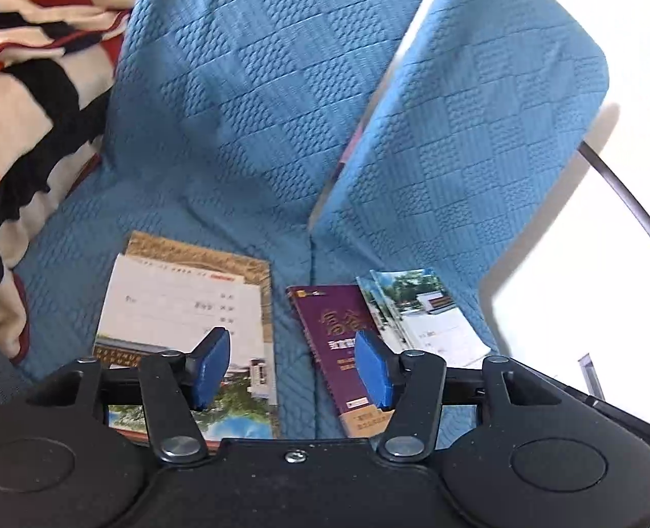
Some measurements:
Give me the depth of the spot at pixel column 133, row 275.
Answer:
Around 38.7 centimeters.
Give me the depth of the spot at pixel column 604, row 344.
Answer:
Around 51.9 centimeters.
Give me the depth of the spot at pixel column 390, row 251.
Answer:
Around 63.7 centimeters.
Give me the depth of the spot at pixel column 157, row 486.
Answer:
Around 4.9 centimeters.
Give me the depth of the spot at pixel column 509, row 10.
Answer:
Around 39.7 centimeters.
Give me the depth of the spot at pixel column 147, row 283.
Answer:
Around 38.9 centimeters.
